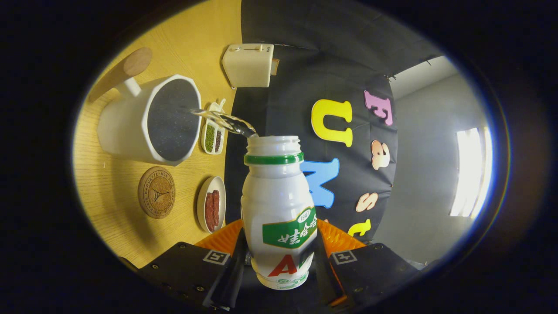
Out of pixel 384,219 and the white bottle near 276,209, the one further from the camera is pixel 384,219.
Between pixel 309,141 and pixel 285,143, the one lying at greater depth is pixel 309,141.
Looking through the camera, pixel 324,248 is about 0.08 meters away.
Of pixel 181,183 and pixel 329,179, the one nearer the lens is pixel 181,183.
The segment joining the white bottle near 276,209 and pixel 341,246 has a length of 0.06 meters.
